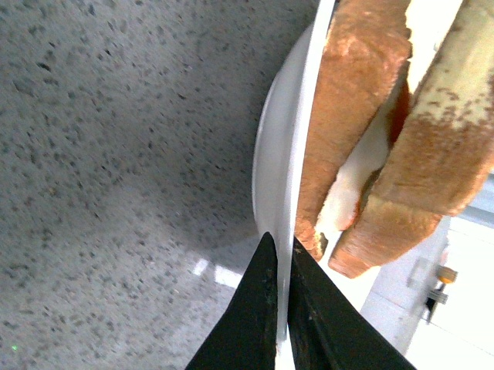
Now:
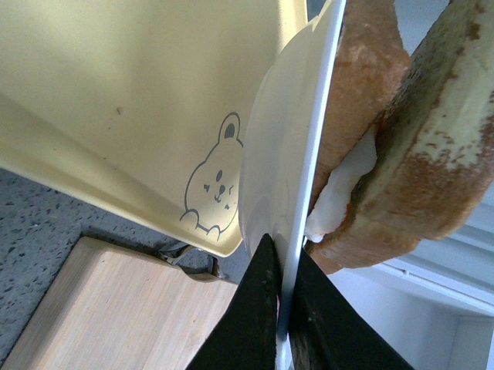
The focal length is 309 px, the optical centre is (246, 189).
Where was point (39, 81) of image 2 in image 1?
out of view
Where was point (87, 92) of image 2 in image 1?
out of view
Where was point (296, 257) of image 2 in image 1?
moved
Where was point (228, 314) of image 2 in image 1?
on the gripper
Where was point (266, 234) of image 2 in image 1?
on the gripper
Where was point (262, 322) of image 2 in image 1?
on the gripper
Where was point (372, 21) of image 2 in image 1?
moved
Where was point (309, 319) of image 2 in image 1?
on the gripper
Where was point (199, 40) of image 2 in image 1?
out of view
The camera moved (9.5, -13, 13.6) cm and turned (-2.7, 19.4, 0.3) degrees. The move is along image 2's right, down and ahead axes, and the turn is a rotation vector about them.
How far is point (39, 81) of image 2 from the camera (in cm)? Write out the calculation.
Same point in image 1: out of view, so can't triangulate
Depth ≈ 9.1 cm
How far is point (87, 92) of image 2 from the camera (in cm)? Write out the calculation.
Same point in image 1: out of view, so can't triangulate
Depth ≈ 11.0 cm
